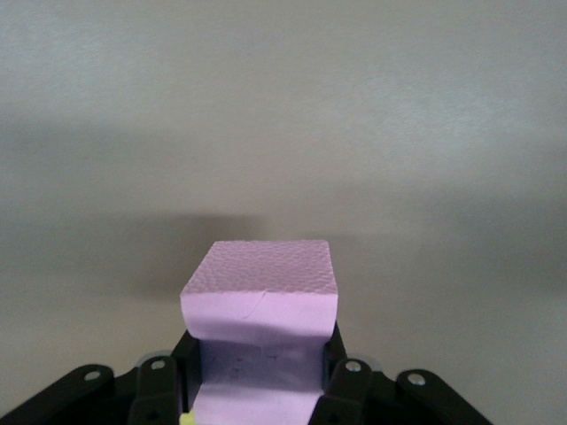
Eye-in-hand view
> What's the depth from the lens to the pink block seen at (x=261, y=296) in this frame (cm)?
12.6
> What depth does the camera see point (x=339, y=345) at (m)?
0.133
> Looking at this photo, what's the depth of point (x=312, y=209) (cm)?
26.9
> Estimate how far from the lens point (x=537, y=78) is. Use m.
0.256
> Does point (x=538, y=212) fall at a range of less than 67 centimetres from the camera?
yes
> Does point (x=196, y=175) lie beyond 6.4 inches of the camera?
yes
